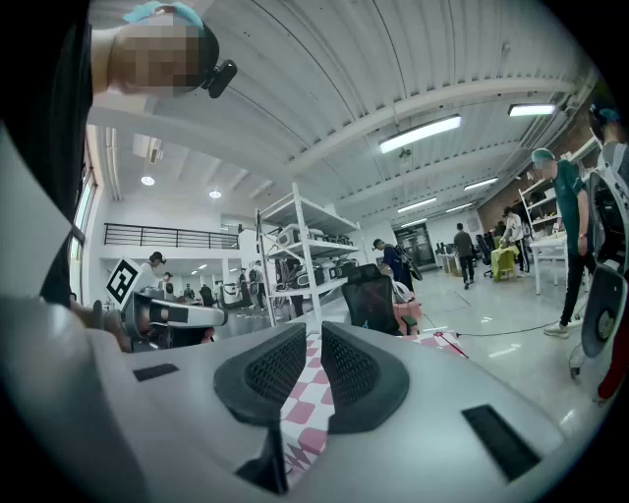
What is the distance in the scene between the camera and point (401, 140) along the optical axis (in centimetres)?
149.1

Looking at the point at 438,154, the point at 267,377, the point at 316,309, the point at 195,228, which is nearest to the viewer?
the point at 267,377

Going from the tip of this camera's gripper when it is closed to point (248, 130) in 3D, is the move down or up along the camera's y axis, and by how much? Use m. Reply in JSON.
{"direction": "up", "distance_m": 1.541}

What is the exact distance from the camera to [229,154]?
1.552 meters

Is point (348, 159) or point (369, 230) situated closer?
point (348, 159)

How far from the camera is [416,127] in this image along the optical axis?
127.7cm

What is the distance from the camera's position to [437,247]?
429.1 cm

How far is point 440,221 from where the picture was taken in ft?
13.790

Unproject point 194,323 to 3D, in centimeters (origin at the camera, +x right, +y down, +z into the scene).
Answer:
(-15.6, 9.7, 15.0)

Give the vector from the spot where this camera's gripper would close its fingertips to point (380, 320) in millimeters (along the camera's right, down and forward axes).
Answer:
(664, 645, 1197)

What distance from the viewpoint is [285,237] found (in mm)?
1486

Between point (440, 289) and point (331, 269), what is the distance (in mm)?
3352

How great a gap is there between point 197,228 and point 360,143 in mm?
6918

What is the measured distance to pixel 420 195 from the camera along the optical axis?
160.02 inches

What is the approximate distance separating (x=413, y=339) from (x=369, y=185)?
3.543 m

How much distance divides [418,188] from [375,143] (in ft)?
8.407

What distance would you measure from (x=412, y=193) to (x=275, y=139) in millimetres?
4155

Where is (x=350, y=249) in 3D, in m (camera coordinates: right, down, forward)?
(0.533, -0.012, 2.132)

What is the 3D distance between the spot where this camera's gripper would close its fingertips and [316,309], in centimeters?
112.7

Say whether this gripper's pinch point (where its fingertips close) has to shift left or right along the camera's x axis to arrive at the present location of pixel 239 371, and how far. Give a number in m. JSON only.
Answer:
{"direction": "left", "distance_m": 0.025}

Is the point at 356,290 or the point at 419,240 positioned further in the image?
the point at 419,240

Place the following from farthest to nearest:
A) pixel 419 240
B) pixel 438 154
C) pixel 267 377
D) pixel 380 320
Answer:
pixel 419 240, pixel 438 154, pixel 380 320, pixel 267 377

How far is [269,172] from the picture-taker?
2.083 meters

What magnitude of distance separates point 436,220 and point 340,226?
431.1 cm

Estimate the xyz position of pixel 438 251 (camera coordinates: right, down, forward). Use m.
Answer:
(4.357, 0.074, 4.277)

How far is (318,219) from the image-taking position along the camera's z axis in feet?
6.523

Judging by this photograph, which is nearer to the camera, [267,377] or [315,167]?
[267,377]
